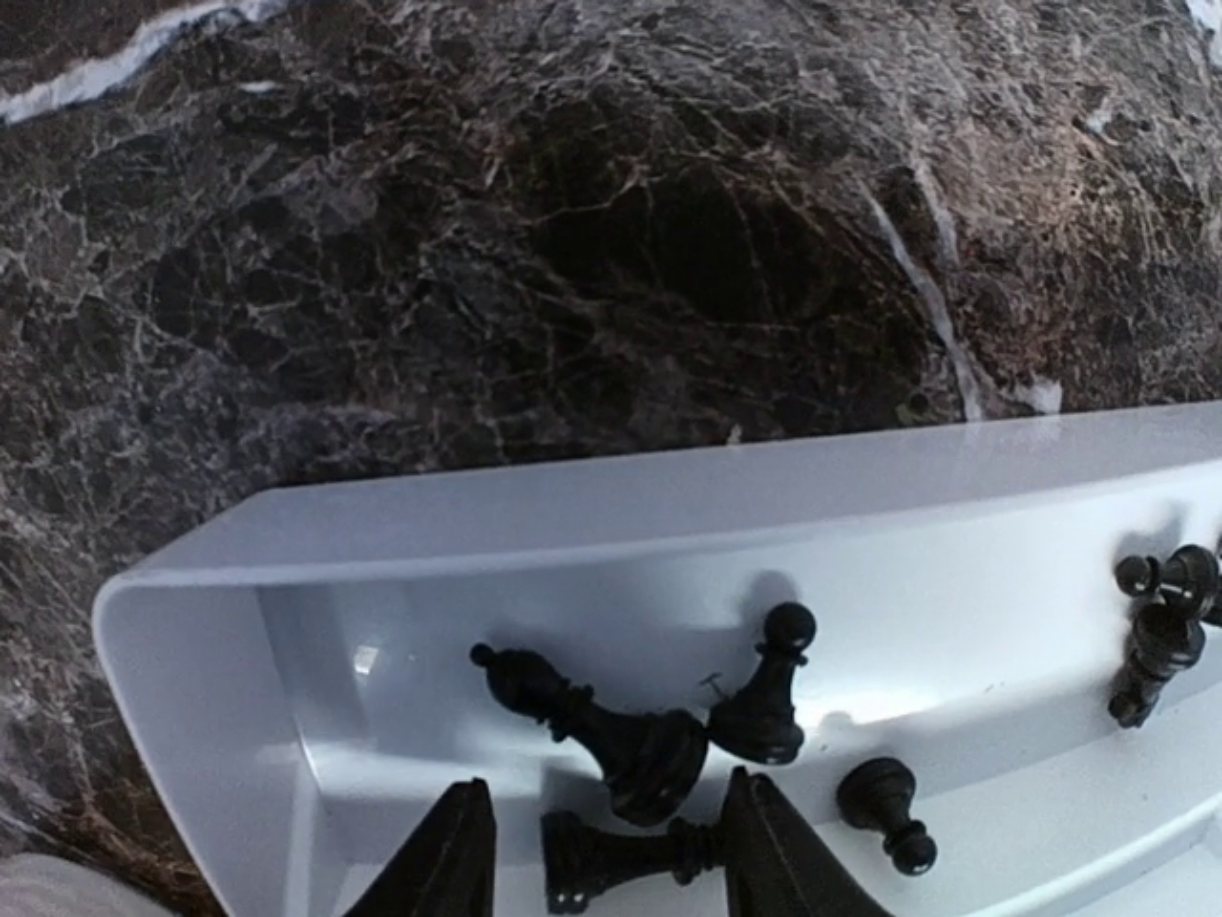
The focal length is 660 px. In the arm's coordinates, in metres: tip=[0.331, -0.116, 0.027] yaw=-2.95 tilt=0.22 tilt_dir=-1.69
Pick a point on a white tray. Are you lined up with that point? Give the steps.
White tray: at (302, 698)
Where the gripper would land: (610, 803)
Error right in the image ≈ -0.051 m
Error up in the image ≈ 0.014 m
Image right, in the arm's axes = (cos(yaw), sin(yaw)) = (cos(-2.95), sin(-2.95)) = (-0.982, -0.190)
Image up, in the arm's axes = (-sin(yaw), cos(yaw)) = (0.190, -0.982)
Move = error right · image right + error up · image up = -0.051 · (-0.982, -0.190) + 0.014 · (0.190, -0.982) = (0.053, -0.004) m
Goal = tip + move = (0.331, -0.116) + (0.053, -0.004) = (0.384, -0.120) m
Distance to move = √(0.053² + (-0.004)²) = 0.053 m
Lined up (within 0.02 m)? 0.053 ≥ 0.02, so no
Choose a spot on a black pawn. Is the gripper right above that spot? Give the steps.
Black pawn: at (753, 725)
Where the gripper would land: (610, 803)
Error right in the image ≈ 0.023 m
Error up in the image ≈ 0.012 m
Image right, in the arm's axes = (cos(yaw), sin(yaw)) = (cos(-2.95), sin(-2.95)) = (-0.982, -0.190)
Image up, in the arm's axes = (-sin(yaw), cos(yaw)) = (0.190, -0.982)
Move = error right · image right + error up · image up = 0.023 · (-0.982, -0.190) + 0.012 · (0.190, -0.982) = (-0.020, -0.016) m
Goal = tip + move = (0.331, -0.116) + (-0.020, -0.016) = (0.311, -0.132) m
Distance to move = √((-0.020)² + (-0.016)²) = 0.026 m
Lined up (within 0.02 m)? 0.026 ≥ 0.02, so no
